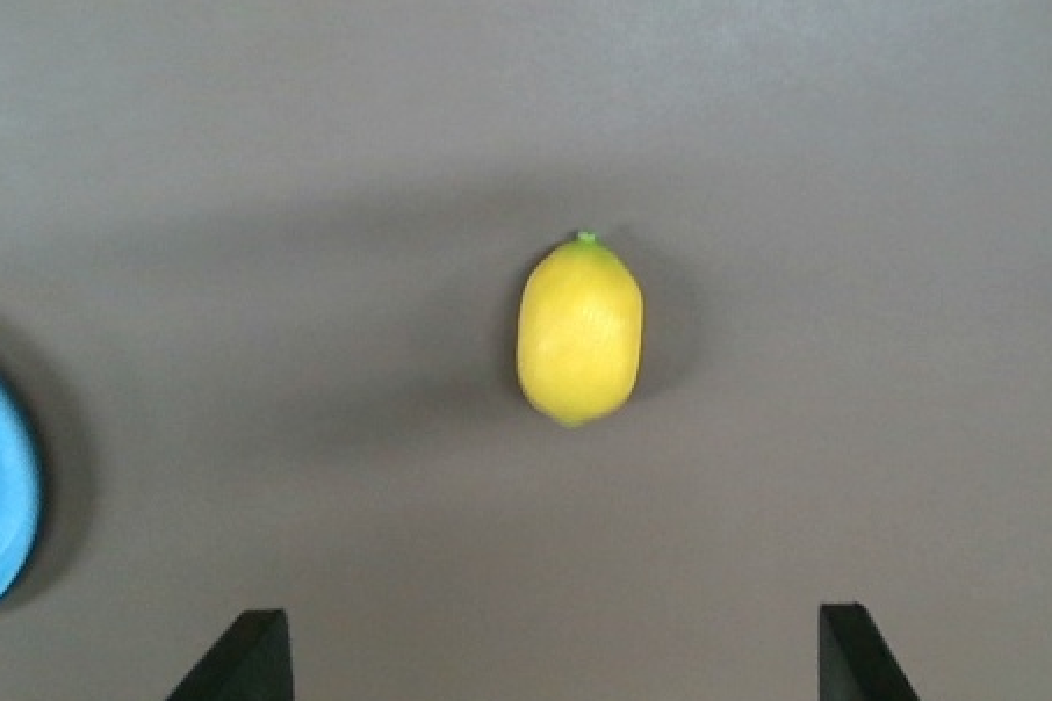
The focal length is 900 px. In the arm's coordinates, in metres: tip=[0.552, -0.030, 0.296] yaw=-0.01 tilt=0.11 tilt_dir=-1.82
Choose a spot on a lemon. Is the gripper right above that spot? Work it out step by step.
Lemon: pixel (581, 298)
Going straight down, the gripper lands at: (602, 296)
Offset right in the image ≈ -0.009 m
Offset up in the image ≈ 0.000 m
Image right, in the arm's axes = (cos(yaw), sin(yaw)) = (cos(-0.01), sin(-0.01)) = (1.000, -0.010)
Image up, in the arm's axes = (-sin(yaw), cos(yaw)) = (0.010, 1.000)
Move = offset right × image right + offset up × image up = -0.009 × (1.000, -0.010) + 0.000 × (0.010, 1.000) = (-0.009, 0.000) m
Goal = tip + move = (0.552, -0.030) + (-0.009, 0.000) = (0.543, -0.030) m
Distance to move = √((-0.009)² + 0.000²) = 0.009 m
Lined up (within 0.02 m)? 0.009 < 0.02, so yes
